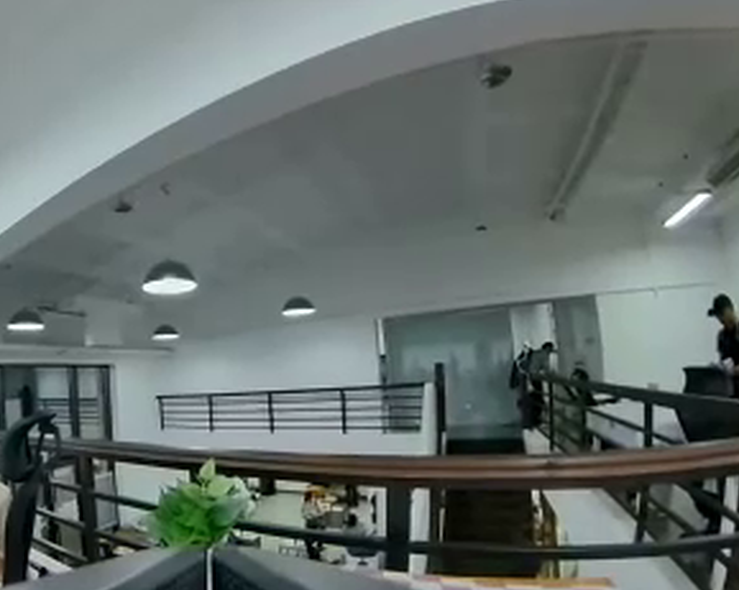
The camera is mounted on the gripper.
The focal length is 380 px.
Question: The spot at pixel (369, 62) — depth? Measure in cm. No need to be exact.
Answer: 121 cm

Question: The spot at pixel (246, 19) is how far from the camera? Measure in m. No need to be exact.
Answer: 1.25 m

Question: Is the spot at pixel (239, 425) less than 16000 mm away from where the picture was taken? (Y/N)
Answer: Y

